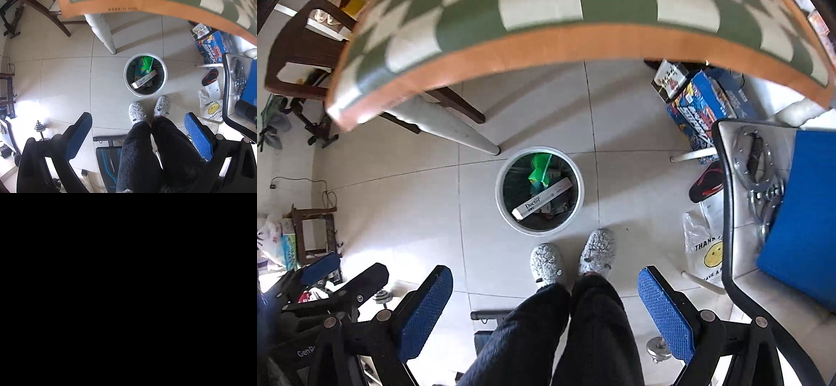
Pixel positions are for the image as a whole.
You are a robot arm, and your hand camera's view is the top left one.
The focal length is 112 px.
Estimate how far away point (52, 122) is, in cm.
81.3
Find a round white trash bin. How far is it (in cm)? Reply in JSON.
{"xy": [162, 84], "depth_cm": 62.1}
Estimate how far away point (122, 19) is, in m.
0.872
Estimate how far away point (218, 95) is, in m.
0.893
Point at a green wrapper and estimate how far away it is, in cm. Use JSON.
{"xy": [147, 63], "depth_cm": 60.7}
